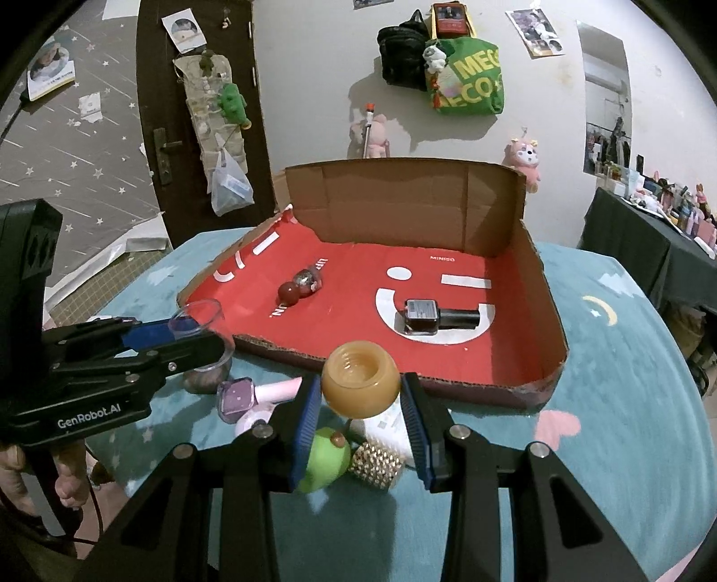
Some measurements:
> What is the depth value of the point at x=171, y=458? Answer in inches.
2.2 in.
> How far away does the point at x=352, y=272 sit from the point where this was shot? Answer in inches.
14.3 in.
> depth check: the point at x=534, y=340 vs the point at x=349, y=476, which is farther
The point at x=534, y=340.
